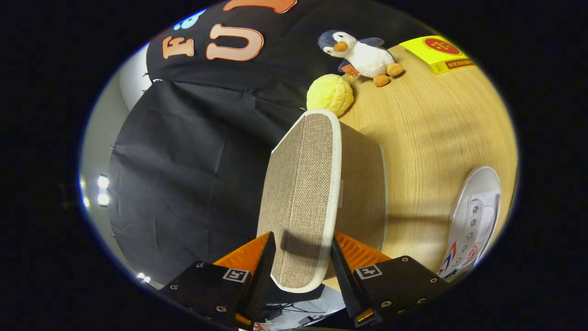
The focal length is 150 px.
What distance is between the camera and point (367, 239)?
7.38 inches

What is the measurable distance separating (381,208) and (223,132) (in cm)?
88.5

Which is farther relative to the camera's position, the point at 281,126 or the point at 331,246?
the point at 281,126

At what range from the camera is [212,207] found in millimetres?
713

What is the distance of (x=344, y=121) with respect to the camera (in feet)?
1.321

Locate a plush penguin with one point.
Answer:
(360,55)

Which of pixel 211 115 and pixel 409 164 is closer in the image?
pixel 409 164

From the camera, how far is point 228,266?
0.246 ft

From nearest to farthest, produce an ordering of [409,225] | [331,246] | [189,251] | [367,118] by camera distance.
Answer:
[331,246] < [409,225] < [367,118] < [189,251]

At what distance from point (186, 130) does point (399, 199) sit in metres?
1.017

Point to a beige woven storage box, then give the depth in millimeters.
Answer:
(363,184), 200 millimeters

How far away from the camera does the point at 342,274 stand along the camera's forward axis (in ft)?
0.241

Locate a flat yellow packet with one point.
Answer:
(436, 53)

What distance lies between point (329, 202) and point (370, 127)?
0.936 ft

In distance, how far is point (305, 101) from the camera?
0.875 meters

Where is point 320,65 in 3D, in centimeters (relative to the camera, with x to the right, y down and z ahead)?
(10.2, -57.0, 53.6)

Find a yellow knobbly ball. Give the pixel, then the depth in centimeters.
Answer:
(330, 94), 34.3 centimeters

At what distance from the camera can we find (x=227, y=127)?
2.655 ft

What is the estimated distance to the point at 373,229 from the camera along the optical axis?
0.650 feet

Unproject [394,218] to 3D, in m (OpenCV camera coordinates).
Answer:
(0.172, 0.097, 0.220)

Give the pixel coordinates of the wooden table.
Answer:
[436, 128]

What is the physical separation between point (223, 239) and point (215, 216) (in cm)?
16.3

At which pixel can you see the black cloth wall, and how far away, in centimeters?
(193, 174), 68.6 centimeters
